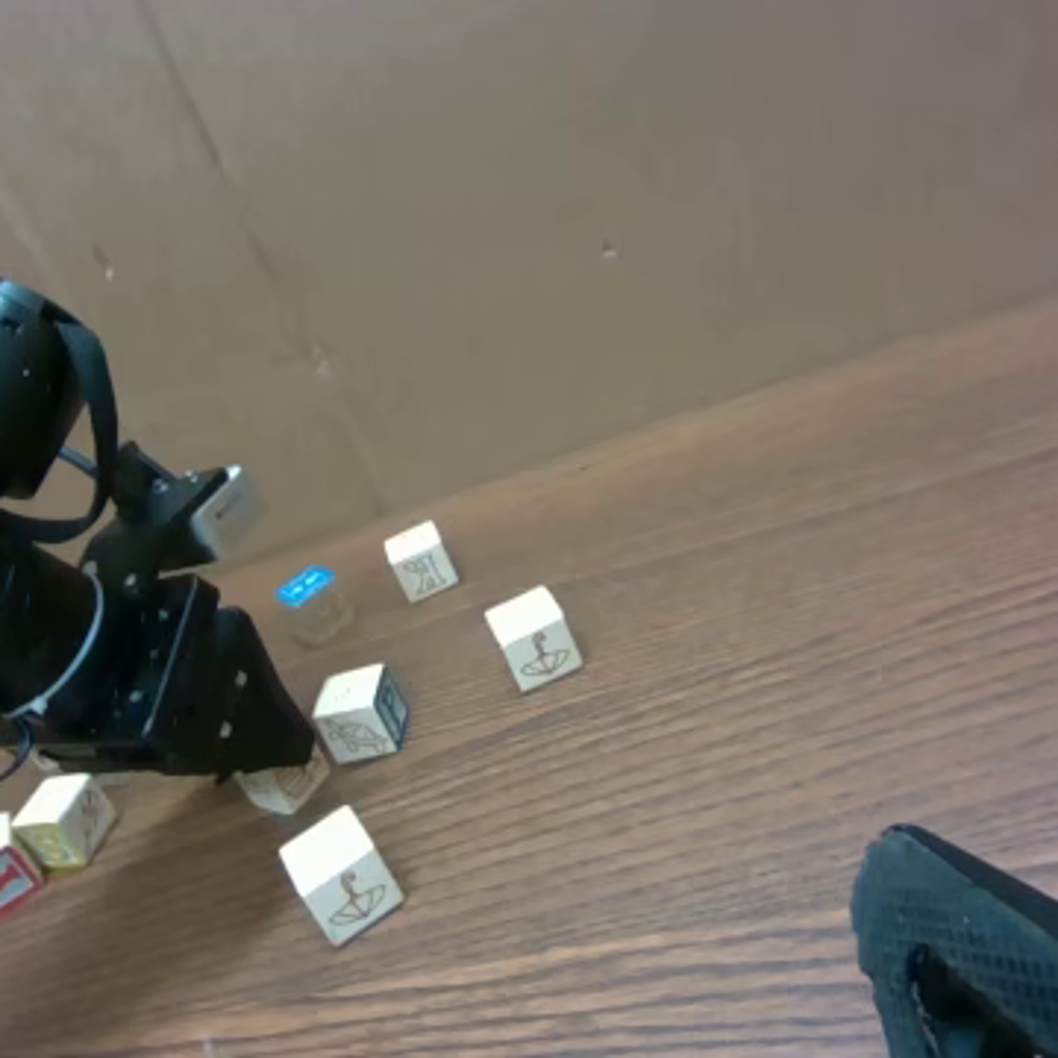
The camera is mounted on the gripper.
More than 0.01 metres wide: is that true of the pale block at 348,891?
Yes

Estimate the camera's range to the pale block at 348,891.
Approx. 333 millimetres

